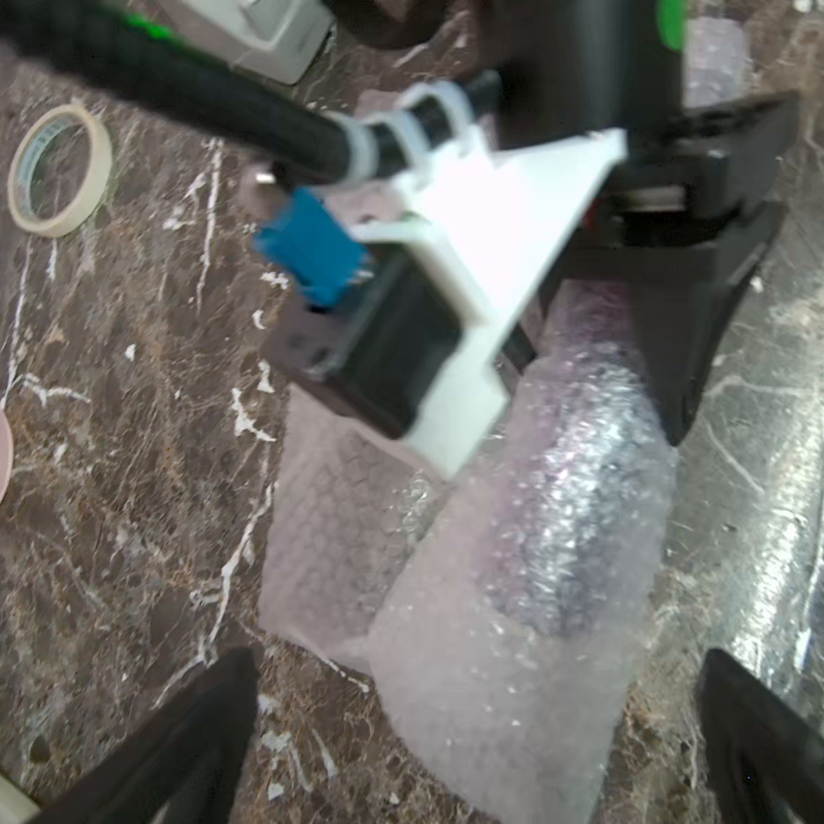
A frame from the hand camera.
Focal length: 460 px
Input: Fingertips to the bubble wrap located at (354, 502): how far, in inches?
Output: 6.5 inches
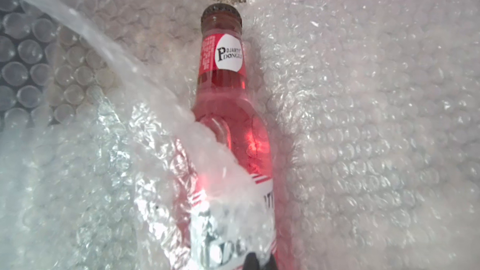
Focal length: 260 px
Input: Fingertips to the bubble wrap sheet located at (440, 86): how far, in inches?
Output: 6.2 inches
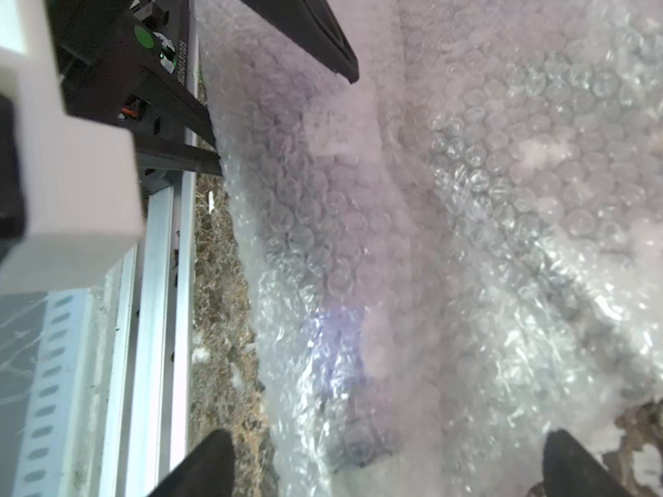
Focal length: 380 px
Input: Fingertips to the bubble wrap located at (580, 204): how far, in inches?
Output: 4.8 inches
